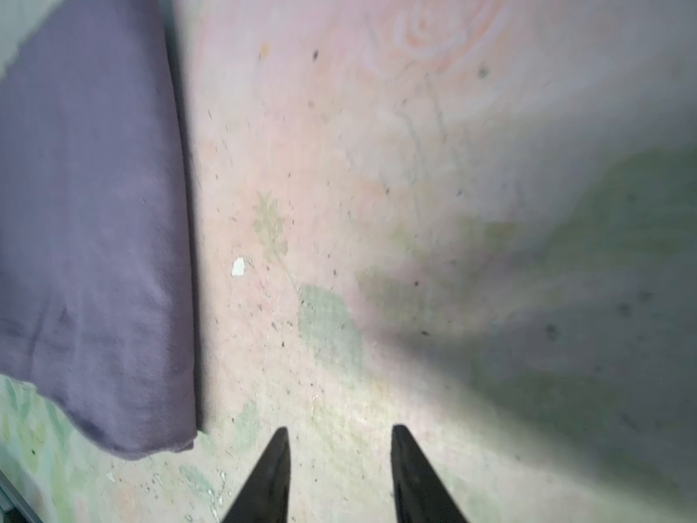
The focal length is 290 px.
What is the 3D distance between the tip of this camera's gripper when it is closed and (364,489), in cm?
6.2

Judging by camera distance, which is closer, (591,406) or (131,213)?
(591,406)

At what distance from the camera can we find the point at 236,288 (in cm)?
16.6

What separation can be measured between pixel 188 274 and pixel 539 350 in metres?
0.179

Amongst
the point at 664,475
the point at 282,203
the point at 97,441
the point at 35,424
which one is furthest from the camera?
the point at 35,424

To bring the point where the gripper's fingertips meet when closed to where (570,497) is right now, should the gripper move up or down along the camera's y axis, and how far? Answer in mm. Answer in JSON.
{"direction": "down", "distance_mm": 22}

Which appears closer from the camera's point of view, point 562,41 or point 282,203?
point 562,41

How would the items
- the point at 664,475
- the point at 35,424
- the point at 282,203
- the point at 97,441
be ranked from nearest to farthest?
the point at 664,475, the point at 282,203, the point at 97,441, the point at 35,424

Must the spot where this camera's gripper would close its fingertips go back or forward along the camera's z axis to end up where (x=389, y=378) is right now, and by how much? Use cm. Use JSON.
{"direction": "forward", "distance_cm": 3.4}

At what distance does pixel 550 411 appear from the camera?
0.339 feet

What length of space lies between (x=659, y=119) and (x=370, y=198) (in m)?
0.090

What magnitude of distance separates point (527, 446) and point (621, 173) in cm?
8.9

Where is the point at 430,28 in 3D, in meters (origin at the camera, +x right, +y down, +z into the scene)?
(0.031, -0.083, 0.117)

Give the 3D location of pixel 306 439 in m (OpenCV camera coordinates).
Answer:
(-0.022, 0.086, 0.148)

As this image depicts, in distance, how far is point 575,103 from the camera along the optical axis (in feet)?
0.324

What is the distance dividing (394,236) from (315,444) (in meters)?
0.104

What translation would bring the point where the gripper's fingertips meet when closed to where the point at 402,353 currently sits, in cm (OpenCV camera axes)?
(2.7, -1.7, 3.1)

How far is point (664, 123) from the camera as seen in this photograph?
0.090 m

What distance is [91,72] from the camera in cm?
19.0

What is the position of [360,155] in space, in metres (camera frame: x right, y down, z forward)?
(0.005, -0.043, 0.131)

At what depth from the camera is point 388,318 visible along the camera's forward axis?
0.417ft

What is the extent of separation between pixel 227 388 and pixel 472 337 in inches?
5.55

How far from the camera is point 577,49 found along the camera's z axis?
0.098 meters

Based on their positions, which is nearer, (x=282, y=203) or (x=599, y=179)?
(x=599, y=179)

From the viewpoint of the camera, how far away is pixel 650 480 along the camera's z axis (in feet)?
0.304

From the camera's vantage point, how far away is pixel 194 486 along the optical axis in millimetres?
189

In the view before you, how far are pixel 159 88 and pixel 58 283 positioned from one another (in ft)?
0.506
